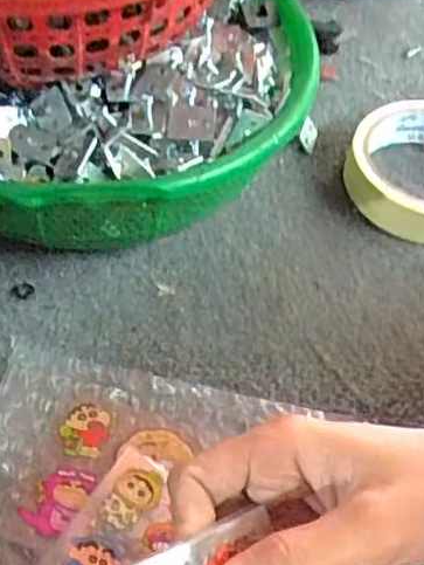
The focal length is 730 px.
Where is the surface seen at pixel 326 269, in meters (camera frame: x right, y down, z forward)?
(0.062, -0.005, 0.402)

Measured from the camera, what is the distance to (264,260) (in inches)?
15.79

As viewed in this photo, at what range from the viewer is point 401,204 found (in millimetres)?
409

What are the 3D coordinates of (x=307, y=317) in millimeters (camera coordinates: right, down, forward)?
(49, 19, 380)

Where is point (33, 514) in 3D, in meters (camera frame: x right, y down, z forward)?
(-0.075, 0.097, 0.292)

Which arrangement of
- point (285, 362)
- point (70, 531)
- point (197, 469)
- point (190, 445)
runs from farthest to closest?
point (285, 362) > point (190, 445) > point (70, 531) > point (197, 469)

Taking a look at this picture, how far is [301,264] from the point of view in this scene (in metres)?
0.403

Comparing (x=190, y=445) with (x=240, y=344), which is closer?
(x=190, y=445)

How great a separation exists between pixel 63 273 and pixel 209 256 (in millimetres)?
79

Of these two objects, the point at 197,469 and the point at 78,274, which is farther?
the point at 78,274

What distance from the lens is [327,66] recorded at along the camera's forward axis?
20.27 inches

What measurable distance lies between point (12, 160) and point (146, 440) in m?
0.141

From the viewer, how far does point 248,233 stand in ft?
1.357

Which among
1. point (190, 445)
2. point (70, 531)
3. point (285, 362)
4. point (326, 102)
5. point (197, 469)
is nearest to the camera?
point (197, 469)

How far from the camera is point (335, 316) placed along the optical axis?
1.259 feet

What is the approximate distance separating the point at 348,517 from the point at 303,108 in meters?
0.219

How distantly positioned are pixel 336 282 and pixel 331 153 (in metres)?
0.101

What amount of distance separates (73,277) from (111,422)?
92mm

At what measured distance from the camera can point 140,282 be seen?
0.383 m

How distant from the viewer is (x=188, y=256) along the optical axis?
39.8 centimetres

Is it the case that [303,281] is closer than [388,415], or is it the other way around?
[388,415]

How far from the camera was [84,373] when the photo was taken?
340mm

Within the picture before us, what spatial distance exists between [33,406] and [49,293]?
69mm
